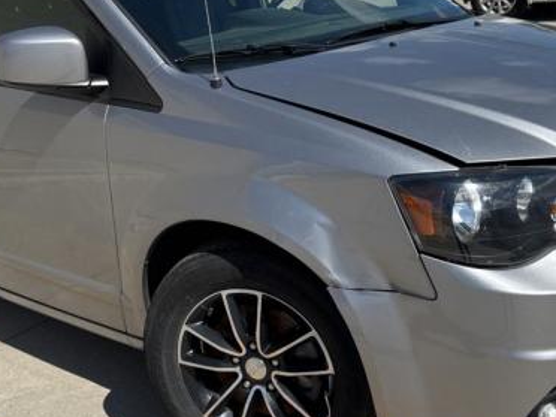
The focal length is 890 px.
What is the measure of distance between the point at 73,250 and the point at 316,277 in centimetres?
102

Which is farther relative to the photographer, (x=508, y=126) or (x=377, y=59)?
(x=377, y=59)

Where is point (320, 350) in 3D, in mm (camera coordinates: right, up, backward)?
(118, -392, -2483)

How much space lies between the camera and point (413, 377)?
7.45 feet

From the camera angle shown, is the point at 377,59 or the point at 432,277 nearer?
the point at 432,277

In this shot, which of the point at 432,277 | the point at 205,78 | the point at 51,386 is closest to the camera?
the point at 432,277

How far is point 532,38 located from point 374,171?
1.24 meters

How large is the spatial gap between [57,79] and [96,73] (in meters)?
0.14

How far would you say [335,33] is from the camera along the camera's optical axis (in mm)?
3124

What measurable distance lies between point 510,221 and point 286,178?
60cm

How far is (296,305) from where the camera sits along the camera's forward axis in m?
2.45

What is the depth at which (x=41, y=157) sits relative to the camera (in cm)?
301

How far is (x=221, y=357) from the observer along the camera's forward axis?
9.10ft

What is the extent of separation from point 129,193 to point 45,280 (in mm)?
675

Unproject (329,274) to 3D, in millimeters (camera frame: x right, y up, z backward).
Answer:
(135, -170, -2321)

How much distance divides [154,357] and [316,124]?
978 millimetres

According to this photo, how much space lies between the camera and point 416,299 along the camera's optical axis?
2.21 m

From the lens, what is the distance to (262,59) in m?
2.82

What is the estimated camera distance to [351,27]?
3207mm

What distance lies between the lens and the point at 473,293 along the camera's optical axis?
7.02 feet

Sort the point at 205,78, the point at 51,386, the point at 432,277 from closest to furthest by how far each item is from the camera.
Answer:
the point at 432,277, the point at 205,78, the point at 51,386

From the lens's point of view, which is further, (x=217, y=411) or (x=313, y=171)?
(x=217, y=411)

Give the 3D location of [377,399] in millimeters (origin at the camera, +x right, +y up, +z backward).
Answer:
(262, -501, -2363)
